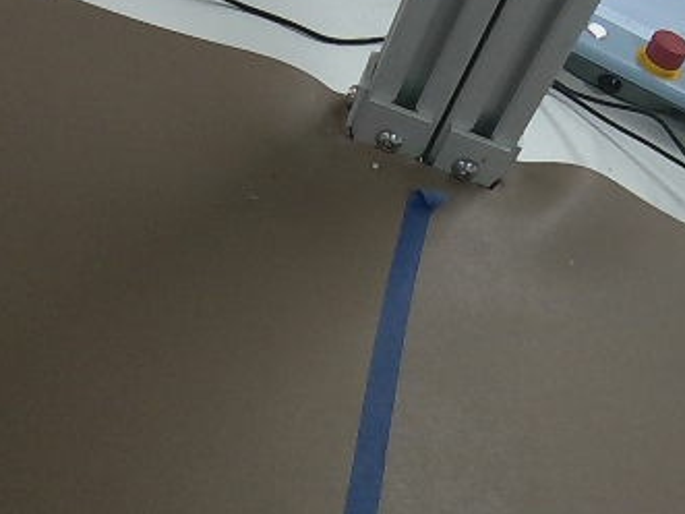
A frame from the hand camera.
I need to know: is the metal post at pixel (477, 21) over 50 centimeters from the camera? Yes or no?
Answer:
No.
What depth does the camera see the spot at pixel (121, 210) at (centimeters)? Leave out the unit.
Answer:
33
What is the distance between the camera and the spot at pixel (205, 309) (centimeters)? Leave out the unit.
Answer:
32
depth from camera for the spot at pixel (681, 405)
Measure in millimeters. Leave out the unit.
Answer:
352
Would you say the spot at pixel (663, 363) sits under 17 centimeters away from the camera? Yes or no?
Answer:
No.
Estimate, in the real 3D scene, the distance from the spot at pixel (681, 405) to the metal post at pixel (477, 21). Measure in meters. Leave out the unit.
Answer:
0.16
